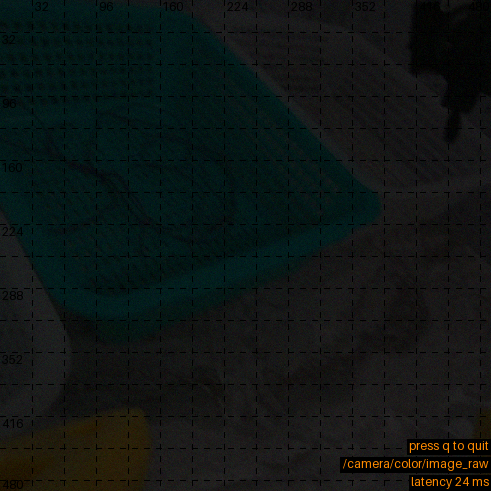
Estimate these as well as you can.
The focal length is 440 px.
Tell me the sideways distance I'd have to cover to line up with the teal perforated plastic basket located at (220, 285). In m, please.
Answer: Left 0.052 meters
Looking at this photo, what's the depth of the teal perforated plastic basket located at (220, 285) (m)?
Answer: 0.260 meters
